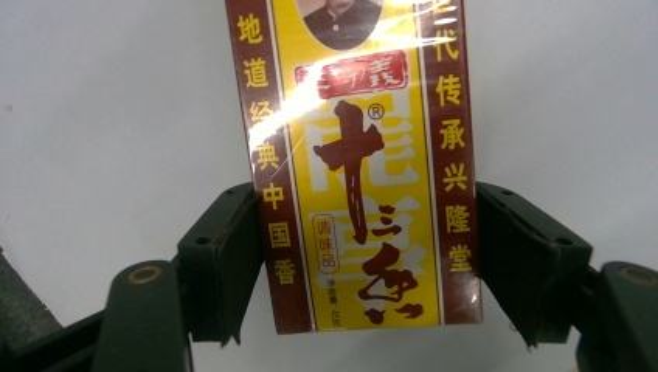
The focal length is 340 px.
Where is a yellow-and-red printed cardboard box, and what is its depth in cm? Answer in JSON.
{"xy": [353, 73], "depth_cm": 7.5}
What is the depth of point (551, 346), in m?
0.12
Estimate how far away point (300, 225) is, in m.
0.08
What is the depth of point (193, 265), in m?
0.06
